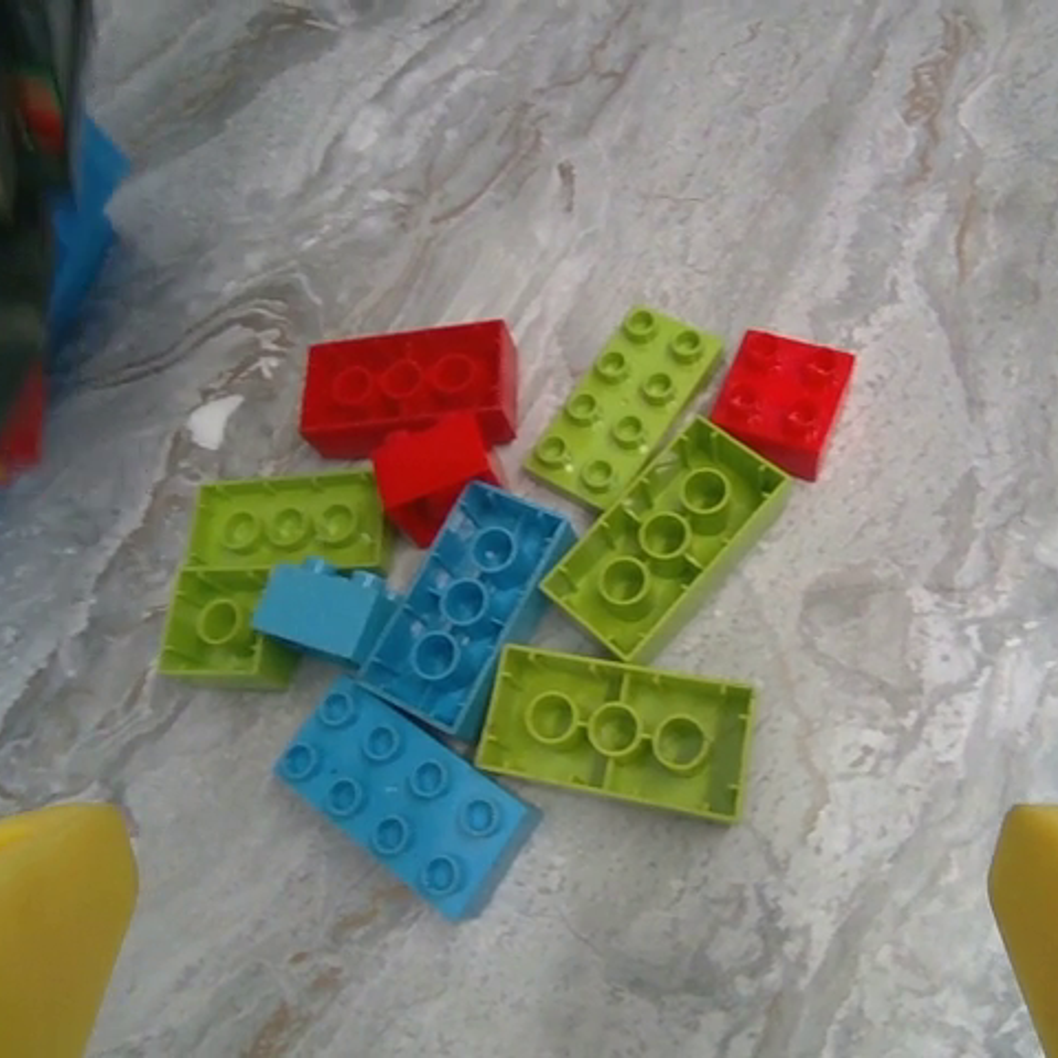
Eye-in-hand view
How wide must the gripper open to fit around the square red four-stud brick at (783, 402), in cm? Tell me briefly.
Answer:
Roughly 3.2 centimeters.
